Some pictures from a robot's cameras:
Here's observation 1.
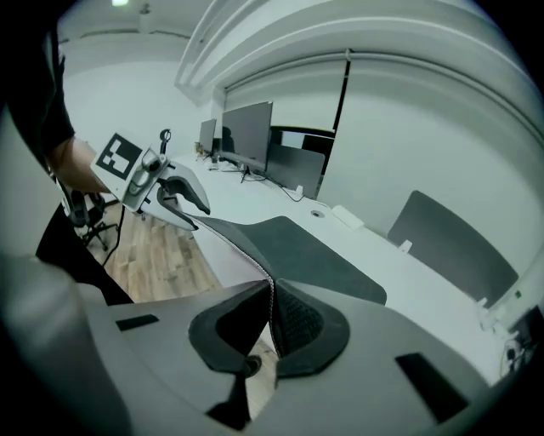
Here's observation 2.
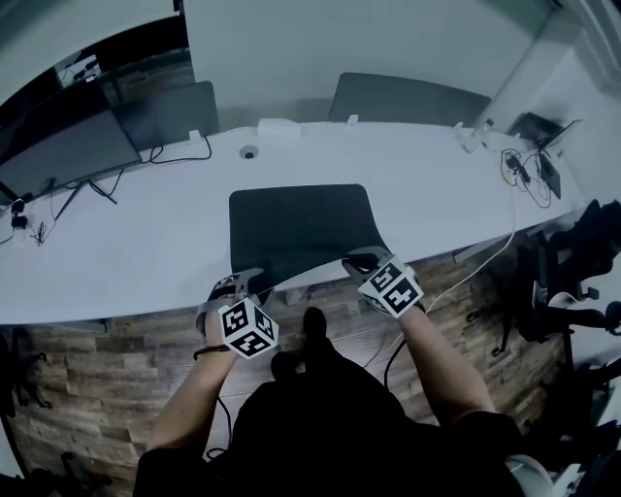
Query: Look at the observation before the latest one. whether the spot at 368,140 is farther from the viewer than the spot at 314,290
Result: yes
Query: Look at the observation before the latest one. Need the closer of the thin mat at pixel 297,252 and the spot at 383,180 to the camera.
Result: the thin mat at pixel 297,252
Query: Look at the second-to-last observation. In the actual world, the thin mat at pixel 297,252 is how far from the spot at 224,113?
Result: 113.1 cm
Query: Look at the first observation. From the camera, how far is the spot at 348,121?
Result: 63.9 cm
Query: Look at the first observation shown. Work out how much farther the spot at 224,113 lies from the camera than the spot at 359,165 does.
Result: 13.3 cm
